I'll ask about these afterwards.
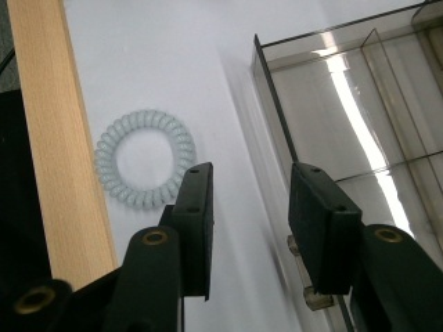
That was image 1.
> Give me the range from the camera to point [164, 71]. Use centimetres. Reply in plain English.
From the viewpoint of this photo, point [164, 71] is 17.4 centimeters away.
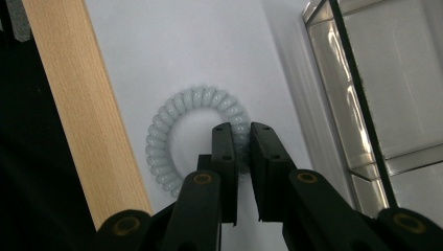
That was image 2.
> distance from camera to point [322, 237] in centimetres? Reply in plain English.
Looking through the camera, point [322, 237] is about 4.9 centimeters away.
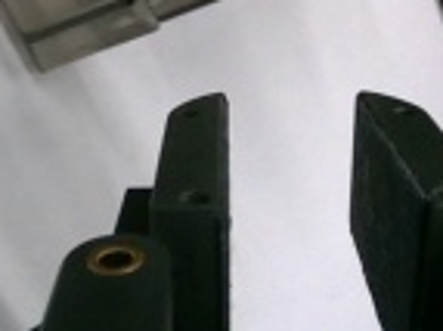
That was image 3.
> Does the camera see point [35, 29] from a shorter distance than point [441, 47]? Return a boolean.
True
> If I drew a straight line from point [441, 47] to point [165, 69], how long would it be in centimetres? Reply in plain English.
In the real scene, point [441, 47] and point [165, 69] are separated by 30.1 centimeters, point to point.
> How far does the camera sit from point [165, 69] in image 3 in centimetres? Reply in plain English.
Point [165, 69] in image 3 appears at a camera distance of 17.0 centimeters.
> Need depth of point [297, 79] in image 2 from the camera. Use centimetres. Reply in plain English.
The scene depth at point [297, 79] in image 2 is 10.9 centimeters.
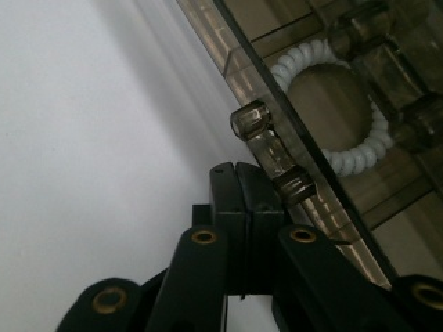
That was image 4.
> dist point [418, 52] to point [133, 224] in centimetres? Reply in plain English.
The segment joining point [418, 52] and point [133, 224] has a length of 9.6 centimeters.
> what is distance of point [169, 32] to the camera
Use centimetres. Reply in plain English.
Point [169, 32] has a depth from the camera of 12.3 centimeters.
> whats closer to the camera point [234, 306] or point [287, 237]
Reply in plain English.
Between point [234, 306] and point [287, 237], the one that comes first in depth is point [287, 237].
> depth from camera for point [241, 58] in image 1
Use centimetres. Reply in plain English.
Point [241, 58] in image 1 lies at roughly 17.6 centimeters from the camera.
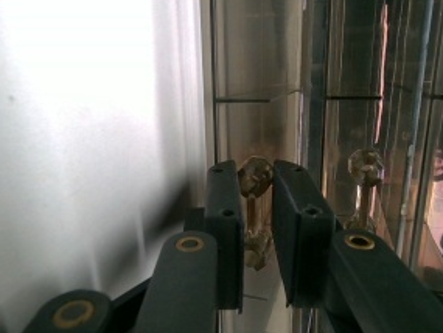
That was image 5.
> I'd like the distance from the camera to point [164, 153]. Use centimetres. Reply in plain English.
Point [164, 153] appears at a camera distance of 9.2 centimeters.
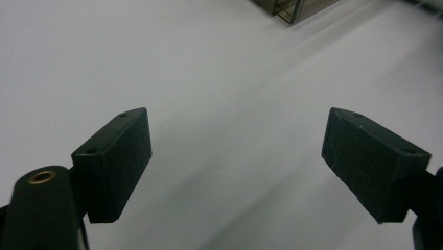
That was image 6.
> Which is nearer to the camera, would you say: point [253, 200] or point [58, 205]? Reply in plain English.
Of point [253, 200] and point [58, 205], the one in front from the camera's view is point [58, 205].
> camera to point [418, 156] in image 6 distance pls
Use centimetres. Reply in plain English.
Point [418, 156] in image 6 has a depth from the camera of 6.5 centimeters.
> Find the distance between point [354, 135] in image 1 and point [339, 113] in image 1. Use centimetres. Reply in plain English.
From point [354, 135] in image 1 to point [339, 113] in image 1 it is 1.5 centimeters.
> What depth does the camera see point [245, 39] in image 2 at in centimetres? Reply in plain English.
Point [245, 39] in image 2 sits 10.9 centimeters from the camera.
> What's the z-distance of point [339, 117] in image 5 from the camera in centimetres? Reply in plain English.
Point [339, 117] in image 5 has a depth from the camera of 10.8 centimeters.
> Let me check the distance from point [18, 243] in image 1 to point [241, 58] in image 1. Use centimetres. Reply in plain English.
Measured in 3D, the distance from point [18, 243] in image 1 to point [241, 58] in image 1 is 22.3 centimeters.
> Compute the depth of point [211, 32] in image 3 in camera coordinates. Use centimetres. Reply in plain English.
The image puts point [211, 32] in image 3 at a depth of 19.1 centimeters.
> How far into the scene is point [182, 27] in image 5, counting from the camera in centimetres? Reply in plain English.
The camera is separated from point [182, 27] in image 5 by 9.6 centimeters.
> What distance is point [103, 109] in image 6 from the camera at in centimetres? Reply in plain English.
Point [103, 109] in image 6 appears at a camera distance of 14.7 centimeters.
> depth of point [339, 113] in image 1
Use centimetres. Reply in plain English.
The distance between the camera and point [339, 113] in image 1 comes out to 17.0 centimeters.
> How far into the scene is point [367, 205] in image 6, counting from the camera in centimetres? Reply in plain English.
The estimated depth of point [367, 205] in image 6 from the camera is 7.8 centimeters.
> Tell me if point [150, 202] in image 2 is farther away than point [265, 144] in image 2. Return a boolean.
True
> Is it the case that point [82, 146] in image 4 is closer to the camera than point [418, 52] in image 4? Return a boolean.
False
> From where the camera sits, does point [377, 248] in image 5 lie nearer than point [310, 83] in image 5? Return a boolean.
True
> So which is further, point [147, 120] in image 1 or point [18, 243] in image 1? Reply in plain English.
Between point [147, 120] in image 1 and point [18, 243] in image 1, the object deeper in the scene is point [18, 243] in image 1.
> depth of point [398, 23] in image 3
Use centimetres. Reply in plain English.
From the lens, point [398, 23] in image 3 is about 35.3 centimeters away.
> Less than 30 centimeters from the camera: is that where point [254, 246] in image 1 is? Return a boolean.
True
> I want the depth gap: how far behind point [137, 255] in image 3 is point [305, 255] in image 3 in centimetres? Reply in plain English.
The depth offset of point [305, 255] in image 3 relative to point [137, 255] in image 3 is 15.1 centimeters.
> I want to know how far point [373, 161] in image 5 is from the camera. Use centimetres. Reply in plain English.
The camera is separated from point [373, 161] in image 5 by 10.3 centimeters.
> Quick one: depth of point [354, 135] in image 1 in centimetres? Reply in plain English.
In camera coordinates, point [354, 135] in image 1 has a depth of 16.8 centimeters.
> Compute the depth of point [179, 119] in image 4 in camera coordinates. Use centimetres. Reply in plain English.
The distance between the lens and point [179, 119] in image 4 is 11.7 centimeters.
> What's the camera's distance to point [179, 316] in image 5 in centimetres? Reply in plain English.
The image puts point [179, 316] in image 5 at a depth of 5.0 centimeters.
